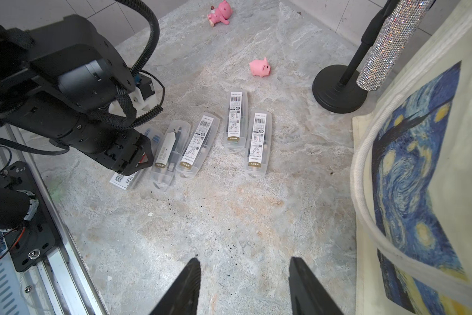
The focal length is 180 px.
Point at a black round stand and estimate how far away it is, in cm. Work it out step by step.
Pixel: (341, 99)
Edges: (315, 77), (364, 101)
Size in the image = sqrt((364 - 315)^2 + (101 - 77)^2) = 55 px
True size: about 11.3 cm
Depth = focal length * true size / size in the image = 180 * 11.3 / 55 = 37.0 cm
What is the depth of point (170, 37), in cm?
51.1
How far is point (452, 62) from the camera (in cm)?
17.9
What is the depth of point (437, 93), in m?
0.18
